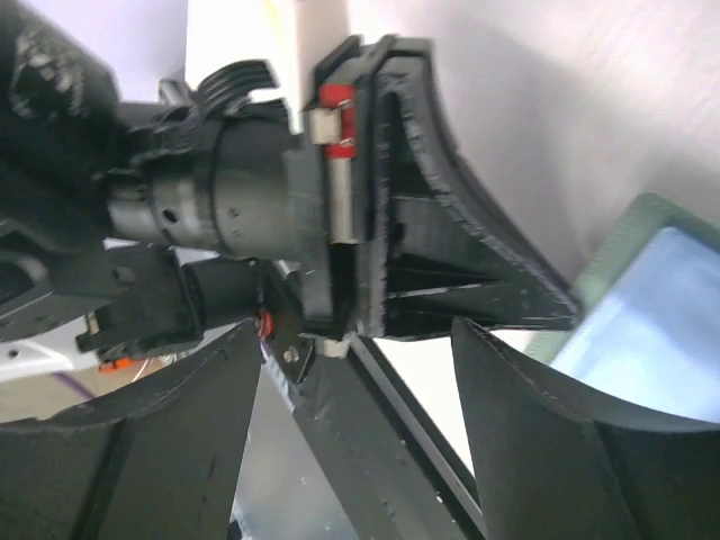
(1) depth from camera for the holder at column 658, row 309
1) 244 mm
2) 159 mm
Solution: 2
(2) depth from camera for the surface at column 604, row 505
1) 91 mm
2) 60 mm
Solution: 2
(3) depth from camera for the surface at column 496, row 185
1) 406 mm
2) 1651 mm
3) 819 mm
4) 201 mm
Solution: 4
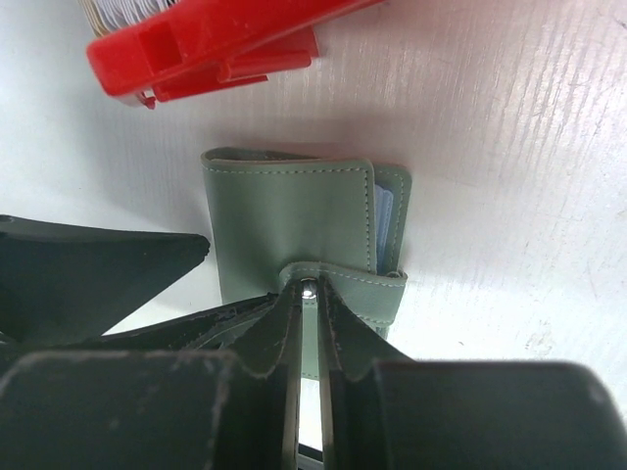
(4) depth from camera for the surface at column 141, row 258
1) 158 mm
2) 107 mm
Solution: 1
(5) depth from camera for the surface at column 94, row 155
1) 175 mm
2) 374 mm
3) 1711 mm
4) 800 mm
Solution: 1
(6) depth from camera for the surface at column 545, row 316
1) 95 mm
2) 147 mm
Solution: 2
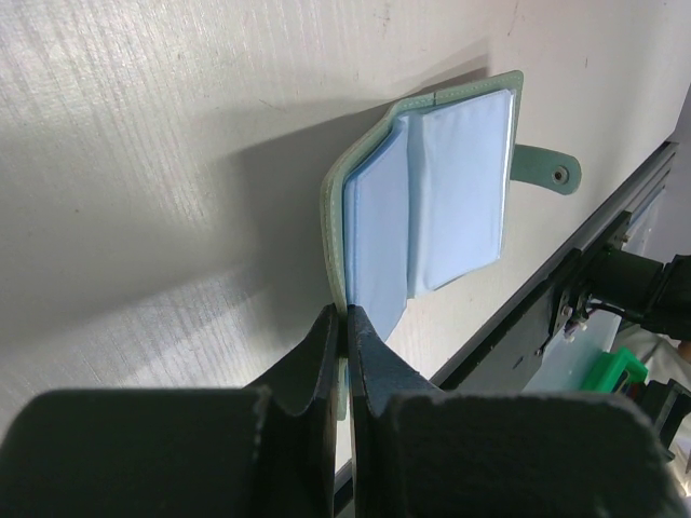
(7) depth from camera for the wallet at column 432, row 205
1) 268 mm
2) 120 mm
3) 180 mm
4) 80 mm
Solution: 3
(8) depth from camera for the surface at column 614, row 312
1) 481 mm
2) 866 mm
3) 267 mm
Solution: 1
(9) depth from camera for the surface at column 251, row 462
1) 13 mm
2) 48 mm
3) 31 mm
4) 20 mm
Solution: 3
